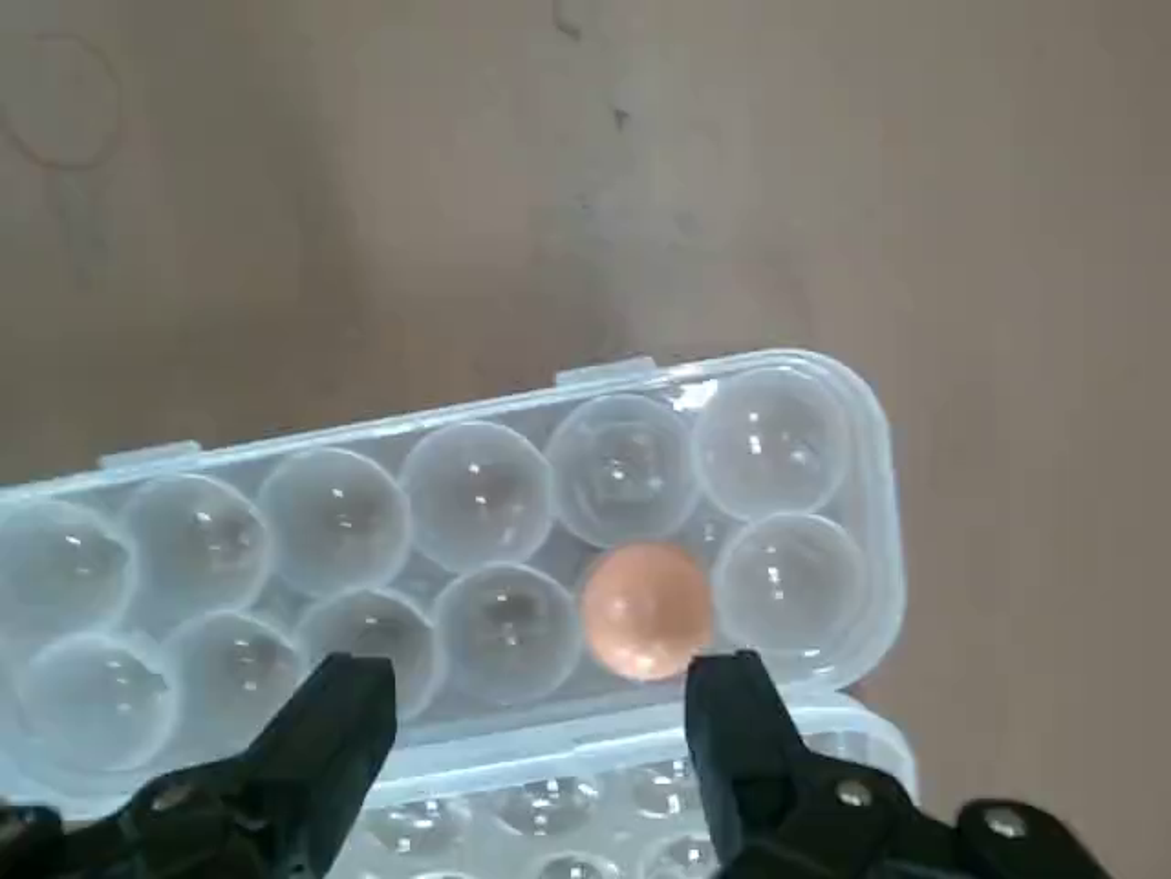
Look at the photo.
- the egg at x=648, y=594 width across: 4.1 centimeters
